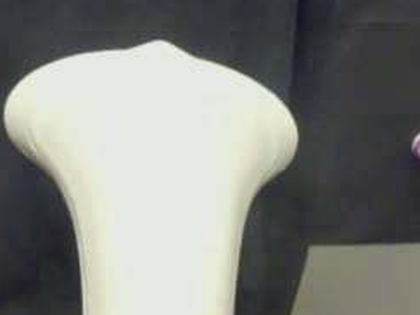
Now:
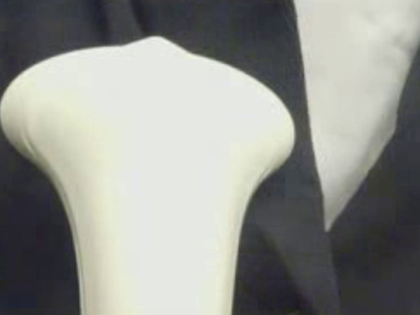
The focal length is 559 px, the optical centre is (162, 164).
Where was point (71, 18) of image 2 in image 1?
out of view
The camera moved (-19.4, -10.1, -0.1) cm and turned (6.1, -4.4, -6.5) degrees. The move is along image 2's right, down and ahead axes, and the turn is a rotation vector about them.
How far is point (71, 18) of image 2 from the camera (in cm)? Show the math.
In image 1: out of view, so can't triangulate
Depth by eye ≈ 22.2 cm
